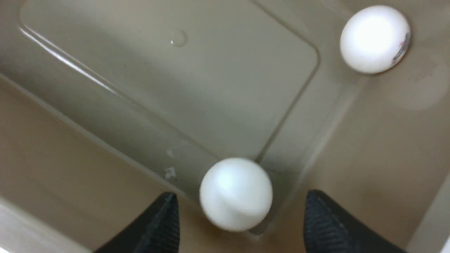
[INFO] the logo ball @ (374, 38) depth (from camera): 0.18 m
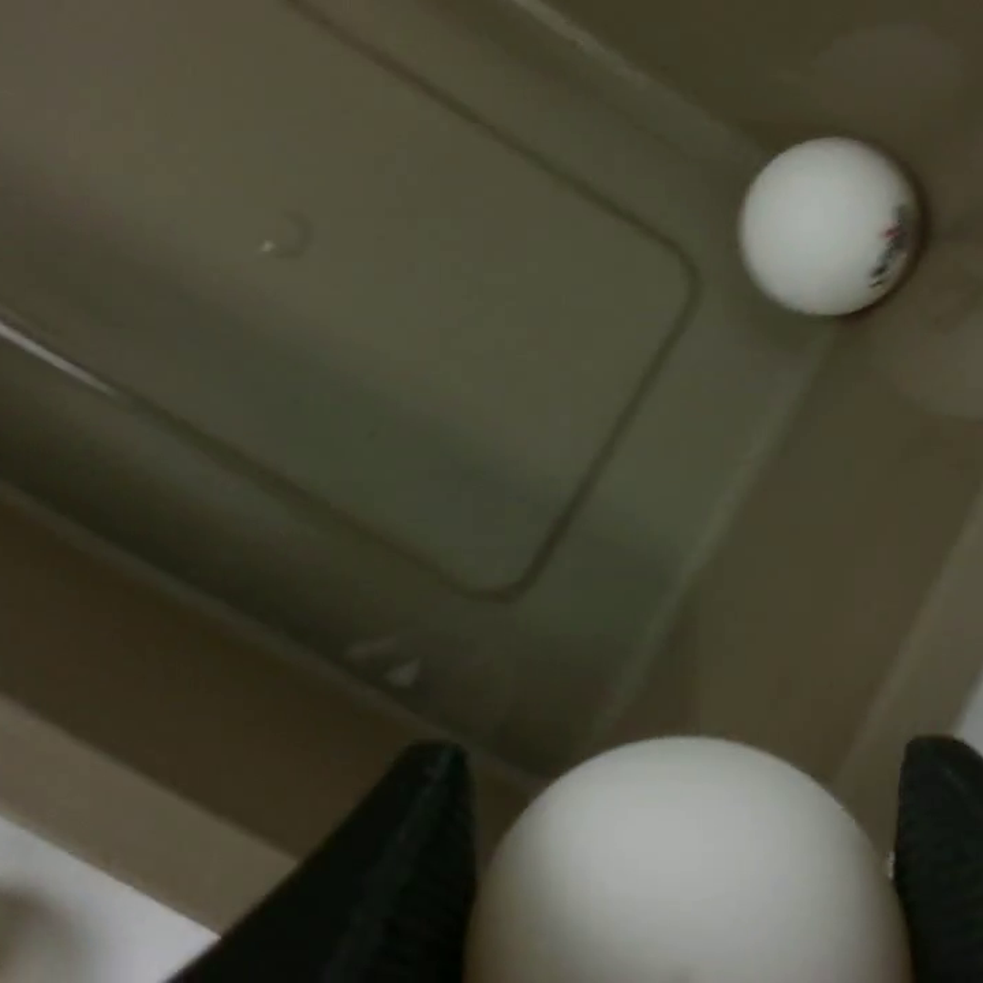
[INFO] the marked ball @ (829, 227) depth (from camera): 0.27 m
